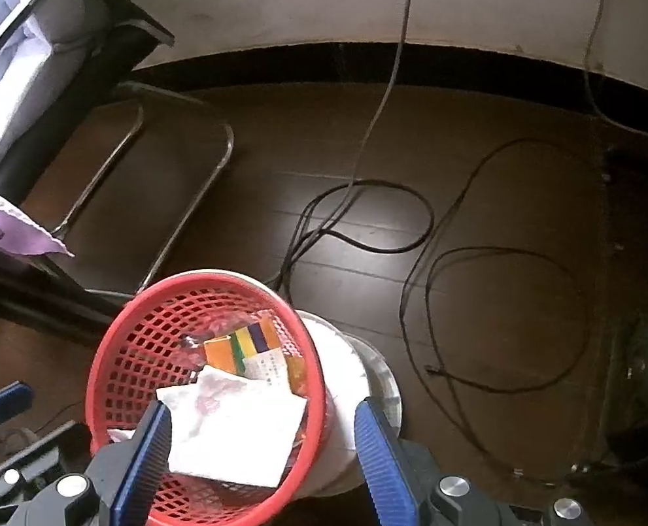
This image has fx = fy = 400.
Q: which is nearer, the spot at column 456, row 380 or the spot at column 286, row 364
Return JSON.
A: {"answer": "spot at column 286, row 364"}
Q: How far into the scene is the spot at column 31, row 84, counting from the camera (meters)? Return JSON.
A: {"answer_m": 0.451}
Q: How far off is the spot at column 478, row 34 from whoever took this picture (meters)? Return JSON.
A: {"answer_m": 0.695}
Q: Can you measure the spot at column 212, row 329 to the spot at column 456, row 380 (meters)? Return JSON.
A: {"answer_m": 0.449}
